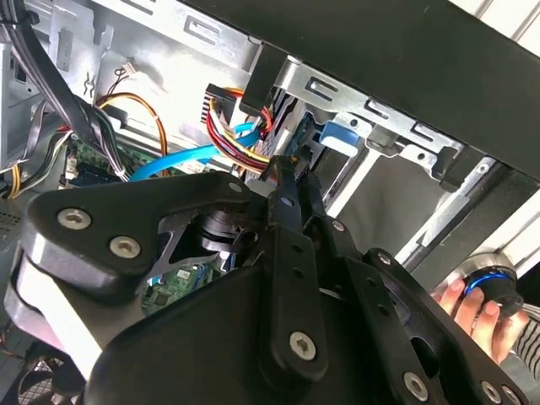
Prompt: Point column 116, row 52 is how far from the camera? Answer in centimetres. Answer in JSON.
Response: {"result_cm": 27.4}

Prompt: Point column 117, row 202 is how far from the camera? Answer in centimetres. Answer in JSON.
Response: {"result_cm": 7.9}

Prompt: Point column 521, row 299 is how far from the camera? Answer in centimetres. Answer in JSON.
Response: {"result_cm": 36.8}

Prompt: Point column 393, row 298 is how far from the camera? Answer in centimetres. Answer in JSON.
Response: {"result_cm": 10.9}

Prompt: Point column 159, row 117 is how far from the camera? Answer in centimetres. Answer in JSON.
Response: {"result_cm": 30.3}

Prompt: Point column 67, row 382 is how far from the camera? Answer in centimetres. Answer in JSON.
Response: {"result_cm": 33.3}

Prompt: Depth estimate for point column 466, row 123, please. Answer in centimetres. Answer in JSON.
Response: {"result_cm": 12.6}

